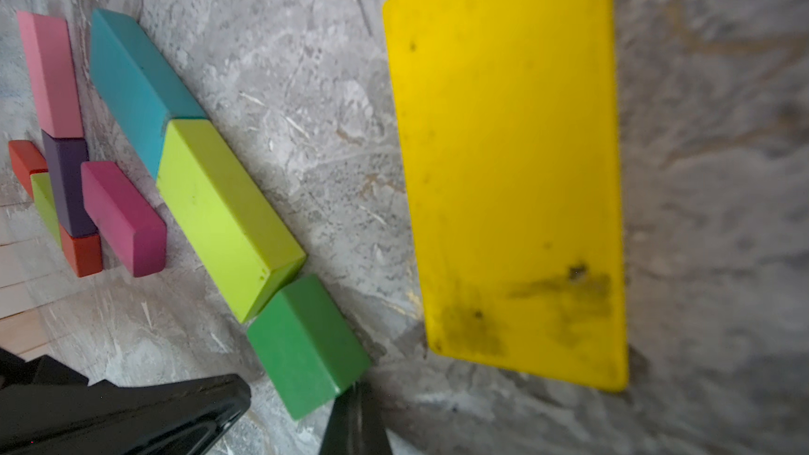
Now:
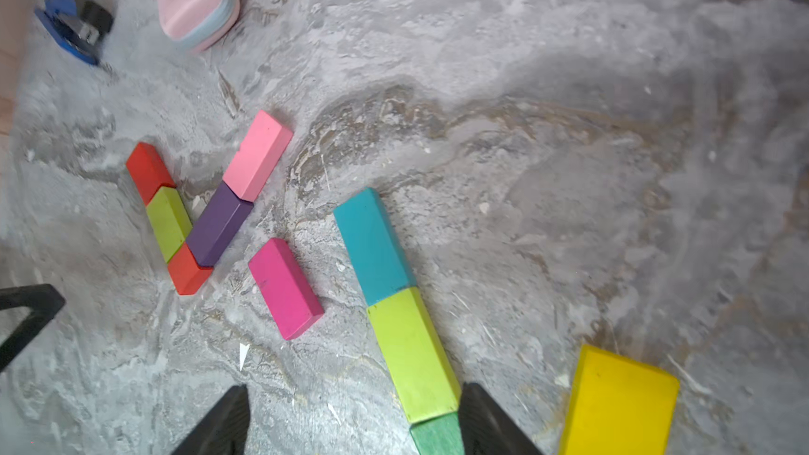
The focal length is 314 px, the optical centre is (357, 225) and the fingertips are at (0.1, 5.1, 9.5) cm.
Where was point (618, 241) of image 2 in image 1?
out of view
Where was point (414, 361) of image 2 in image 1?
[212, 232]
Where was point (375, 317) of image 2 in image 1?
[163, 192]
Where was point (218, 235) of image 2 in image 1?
[63, 193]
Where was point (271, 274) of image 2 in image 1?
[96, 204]
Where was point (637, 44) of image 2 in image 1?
out of view
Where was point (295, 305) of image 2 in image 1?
[121, 225]
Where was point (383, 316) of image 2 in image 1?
[168, 185]
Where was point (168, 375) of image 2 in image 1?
[125, 360]
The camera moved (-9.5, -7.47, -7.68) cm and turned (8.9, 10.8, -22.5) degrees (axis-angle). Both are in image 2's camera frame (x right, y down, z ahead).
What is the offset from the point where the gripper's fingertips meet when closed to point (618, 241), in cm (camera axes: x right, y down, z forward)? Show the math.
Match in image 1: out of view, so can't triangulate
Depth by eye ≈ 14.6 cm
Right of the camera = (x - centre x) × depth / focal length = (618 - 357) × 14.6 / 314 = 12.1 cm
Down from the camera = (y - centre y) × depth / focal length = (241 - 225) × 14.6 / 314 = 0.7 cm
From the fingertips = (right, down, depth) - fingertips = (12.1, 0.7, 14.6) - (0.1, 5.1, 9.5) = (12.0, -4.4, 5.1) cm
If I closed now, would that point be between the fingertips? no
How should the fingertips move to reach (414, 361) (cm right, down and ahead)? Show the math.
Match in image 1: (212, 232)
Lens distortion: small
Without the rotation = (212, 232) rotated by (-8.9, -10.8, 22.5) degrees = (133, 208)
Disparity in x = 133 - 414 = -281 px
Pixels from centre = 133 - 357 = -224 px
Depth = (focal length × move right - pixels from centre × move ahead) / disparity = (314 × (-9.5) - (-224) × (-7.68)) / (-281) = (-2983 - 1720.32) / (-281) = -4703.32 / (-281) = 16.7 cm
Right of the camera ≈ 3.1 cm
Down from the camera ≈ 6.8 cm
From the fingertips = (right, down, depth) - fingertips = (3.1, 6.8, 16.7) - (0.1, 5.1, 9.5) = (3.0, 1.7, 7.2) cm
If I closed now, would that point be between the fingertips? no
